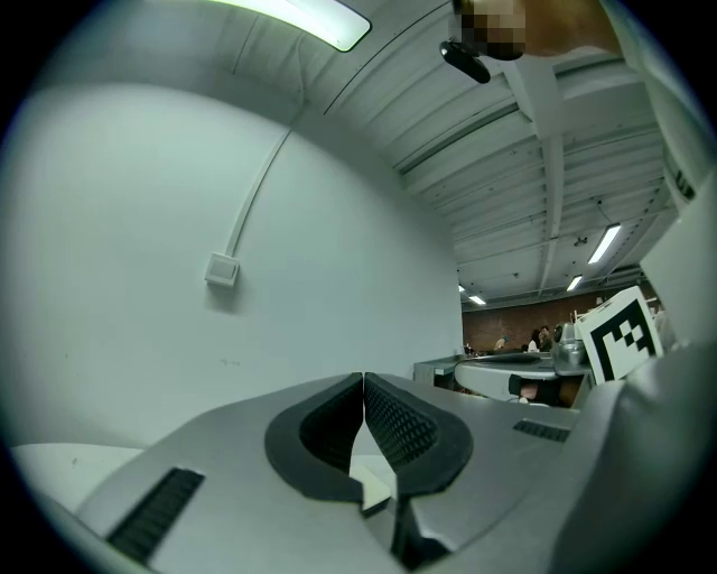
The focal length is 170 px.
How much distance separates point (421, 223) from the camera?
4.613ft

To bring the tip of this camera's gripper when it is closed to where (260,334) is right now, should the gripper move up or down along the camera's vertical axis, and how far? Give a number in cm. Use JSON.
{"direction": "down", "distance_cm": 9.5}

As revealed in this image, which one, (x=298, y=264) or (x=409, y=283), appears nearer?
(x=298, y=264)

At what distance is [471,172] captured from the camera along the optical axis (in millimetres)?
1238

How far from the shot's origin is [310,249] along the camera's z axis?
665 millimetres

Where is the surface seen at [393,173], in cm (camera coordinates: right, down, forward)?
(28.4, -99.4, 128.4)

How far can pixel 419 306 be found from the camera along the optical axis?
3.667 feet

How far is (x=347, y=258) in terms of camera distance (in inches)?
30.79

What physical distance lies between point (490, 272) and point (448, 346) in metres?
2.71

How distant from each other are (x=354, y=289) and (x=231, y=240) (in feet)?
1.73

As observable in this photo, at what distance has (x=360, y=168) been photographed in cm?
99.1

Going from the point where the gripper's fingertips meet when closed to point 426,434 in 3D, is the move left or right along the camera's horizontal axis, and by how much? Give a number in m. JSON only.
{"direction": "right", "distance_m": 0.018}

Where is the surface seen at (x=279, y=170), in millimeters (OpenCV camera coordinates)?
(-358, -518, 618)

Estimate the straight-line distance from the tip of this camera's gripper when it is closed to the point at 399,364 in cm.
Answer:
88.2

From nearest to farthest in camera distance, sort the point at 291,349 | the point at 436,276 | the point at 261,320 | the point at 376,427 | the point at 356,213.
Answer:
the point at 376,427, the point at 261,320, the point at 291,349, the point at 356,213, the point at 436,276

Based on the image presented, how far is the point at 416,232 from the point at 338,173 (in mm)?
752

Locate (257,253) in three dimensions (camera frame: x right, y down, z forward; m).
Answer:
(-0.355, -0.119, 0.523)

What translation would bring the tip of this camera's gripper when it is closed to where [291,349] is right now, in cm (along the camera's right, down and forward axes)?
(-24.6, 15.7, 43.6)

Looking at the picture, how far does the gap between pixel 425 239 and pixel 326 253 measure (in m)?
1.01

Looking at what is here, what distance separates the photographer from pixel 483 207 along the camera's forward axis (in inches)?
63.36

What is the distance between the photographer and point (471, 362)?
0.15 meters

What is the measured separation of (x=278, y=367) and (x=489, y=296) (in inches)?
215.91

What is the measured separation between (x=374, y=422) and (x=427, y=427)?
0.05 meters

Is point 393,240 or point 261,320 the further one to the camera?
point 393,240

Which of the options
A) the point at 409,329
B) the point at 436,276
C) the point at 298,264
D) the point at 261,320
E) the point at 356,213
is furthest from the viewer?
the point at 436,276

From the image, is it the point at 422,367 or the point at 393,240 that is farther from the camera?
the point at 393,240

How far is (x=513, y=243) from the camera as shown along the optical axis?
2.06 meters
